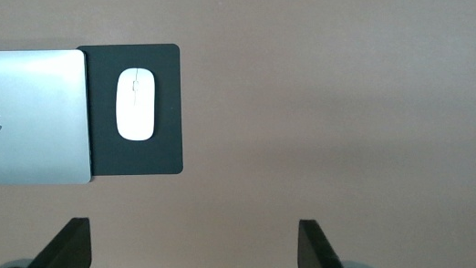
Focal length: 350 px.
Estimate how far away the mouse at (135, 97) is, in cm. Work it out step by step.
True span ≈ 11.4 cm
Edge pixels: (135, 67), (135, 140)
Span in the image = 140 - 67 = 73 px
Distance from the camera = focal length × true span / span in the image = 350 × 11.4 / 73 = 54.7 cm
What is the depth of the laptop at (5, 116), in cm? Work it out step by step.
True span ≈ 21.1 cm
Edge pixels: (5, 51), (6, 183)
Span in the image = √((6 - 5)² + (183 - 51)²) = 132 px
Distance from the camera = focal length × true span / span in the image = 350 × 21.1 / 132 = 55.9 cm
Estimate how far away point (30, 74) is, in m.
0.55
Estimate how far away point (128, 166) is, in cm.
56.9
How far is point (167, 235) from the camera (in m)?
0.58
